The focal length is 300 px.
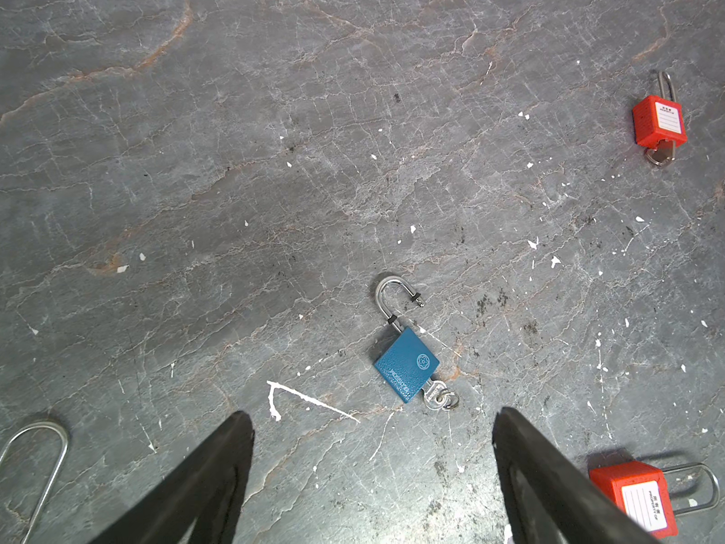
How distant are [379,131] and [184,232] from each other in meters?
0.178

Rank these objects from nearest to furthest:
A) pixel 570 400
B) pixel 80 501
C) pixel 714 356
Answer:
pixel 80 501, pixel 570 400, pixel 714 356

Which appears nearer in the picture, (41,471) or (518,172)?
(41,471)

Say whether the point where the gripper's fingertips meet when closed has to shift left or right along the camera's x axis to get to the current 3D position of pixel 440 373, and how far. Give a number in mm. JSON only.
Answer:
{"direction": "right", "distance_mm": 57}

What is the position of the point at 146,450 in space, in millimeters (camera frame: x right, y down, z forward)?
(-135, 104, 202)

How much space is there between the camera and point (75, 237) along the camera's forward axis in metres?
0.221

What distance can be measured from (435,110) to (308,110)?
119 mm

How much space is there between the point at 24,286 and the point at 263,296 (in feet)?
0.496

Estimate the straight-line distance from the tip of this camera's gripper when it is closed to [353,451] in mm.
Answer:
138

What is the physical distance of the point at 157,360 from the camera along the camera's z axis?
0.696ft

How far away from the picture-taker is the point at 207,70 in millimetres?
259

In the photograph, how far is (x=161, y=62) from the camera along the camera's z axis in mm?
255

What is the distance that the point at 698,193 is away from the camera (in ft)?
1.006

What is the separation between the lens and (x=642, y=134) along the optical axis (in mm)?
300

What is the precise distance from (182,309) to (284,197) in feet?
0.345

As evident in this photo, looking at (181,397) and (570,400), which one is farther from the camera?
(570,400)

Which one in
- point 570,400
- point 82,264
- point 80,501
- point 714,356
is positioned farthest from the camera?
point 714,356

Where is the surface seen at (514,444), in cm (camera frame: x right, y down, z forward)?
(4.2, 4.4, 8.4)

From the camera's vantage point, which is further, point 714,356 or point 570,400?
point 714,356

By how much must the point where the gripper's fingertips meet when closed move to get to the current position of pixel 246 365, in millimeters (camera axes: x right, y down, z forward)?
(-83, 13, 122)

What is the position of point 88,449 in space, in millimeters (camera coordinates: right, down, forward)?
(-167, 101, 198)

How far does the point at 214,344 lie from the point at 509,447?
19.5cm

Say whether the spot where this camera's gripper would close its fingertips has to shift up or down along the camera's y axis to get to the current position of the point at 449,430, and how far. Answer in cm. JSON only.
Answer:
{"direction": "down", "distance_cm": 6.2}

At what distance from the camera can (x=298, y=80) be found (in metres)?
0.269

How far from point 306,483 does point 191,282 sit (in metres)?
0.151

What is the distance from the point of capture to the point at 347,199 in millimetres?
252

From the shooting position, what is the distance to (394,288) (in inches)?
9.56
